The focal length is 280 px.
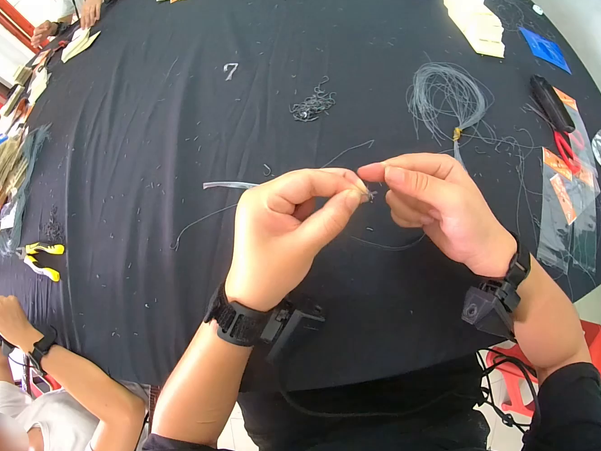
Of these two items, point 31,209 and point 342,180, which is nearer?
point 342,180

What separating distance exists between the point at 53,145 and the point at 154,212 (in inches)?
15.15

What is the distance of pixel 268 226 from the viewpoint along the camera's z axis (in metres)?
0.18

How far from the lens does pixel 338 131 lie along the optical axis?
0.33m

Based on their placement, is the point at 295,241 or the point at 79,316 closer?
the point at 295,241

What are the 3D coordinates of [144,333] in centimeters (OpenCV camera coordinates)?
(-19.7, 14.1, 29.4)

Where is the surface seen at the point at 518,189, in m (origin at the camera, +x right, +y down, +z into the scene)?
(0.296, -0.045, 0.283)

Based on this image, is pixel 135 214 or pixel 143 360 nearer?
pixel 143 360

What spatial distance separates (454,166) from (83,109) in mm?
650

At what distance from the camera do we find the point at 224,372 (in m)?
0.21

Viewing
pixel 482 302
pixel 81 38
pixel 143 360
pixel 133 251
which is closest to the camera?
pixel 482 302

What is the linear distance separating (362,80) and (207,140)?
22.9cm

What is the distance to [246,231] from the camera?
0.621 ft

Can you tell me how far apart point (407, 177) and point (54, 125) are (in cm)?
71.8

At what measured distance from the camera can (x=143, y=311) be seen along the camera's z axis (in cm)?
30.1

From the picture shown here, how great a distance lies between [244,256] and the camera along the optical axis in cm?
19.6

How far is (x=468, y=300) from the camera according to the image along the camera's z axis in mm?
196

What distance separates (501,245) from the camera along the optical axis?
0.624ft

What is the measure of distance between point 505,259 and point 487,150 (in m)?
0.18

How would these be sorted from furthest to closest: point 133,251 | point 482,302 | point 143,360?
point 133,251, point 143,360, point 482,302

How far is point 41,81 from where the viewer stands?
48.0 centimetres

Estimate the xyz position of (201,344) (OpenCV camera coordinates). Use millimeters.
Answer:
(-83, 104, 212)

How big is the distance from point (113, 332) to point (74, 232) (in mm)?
182
